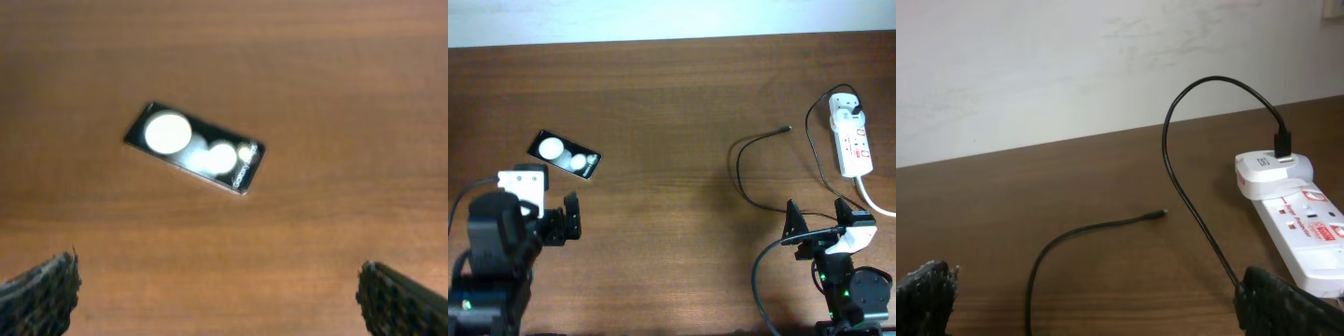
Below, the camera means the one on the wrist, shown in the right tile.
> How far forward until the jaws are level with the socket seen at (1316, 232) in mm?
148 millimetres
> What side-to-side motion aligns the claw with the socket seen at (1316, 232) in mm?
right: 193 millimetres
